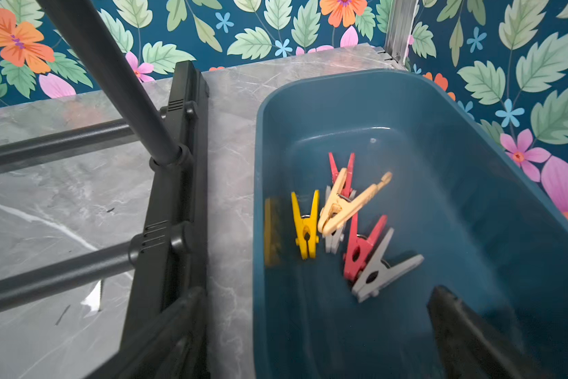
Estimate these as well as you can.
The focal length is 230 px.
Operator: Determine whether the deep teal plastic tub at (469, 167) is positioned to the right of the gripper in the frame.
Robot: Yes.
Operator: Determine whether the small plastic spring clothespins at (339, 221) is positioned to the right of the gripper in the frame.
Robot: Yes.
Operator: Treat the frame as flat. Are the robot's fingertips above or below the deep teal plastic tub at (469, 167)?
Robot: Below.
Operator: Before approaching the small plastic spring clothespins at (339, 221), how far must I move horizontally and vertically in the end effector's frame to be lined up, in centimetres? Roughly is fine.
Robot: 2 cm to the right, 3 cm down.
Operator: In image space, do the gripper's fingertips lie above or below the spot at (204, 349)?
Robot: Above.
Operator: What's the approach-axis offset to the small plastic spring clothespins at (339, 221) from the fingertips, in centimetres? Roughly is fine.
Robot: 9 cm.
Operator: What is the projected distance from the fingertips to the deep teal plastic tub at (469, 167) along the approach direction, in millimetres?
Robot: 108 mm.
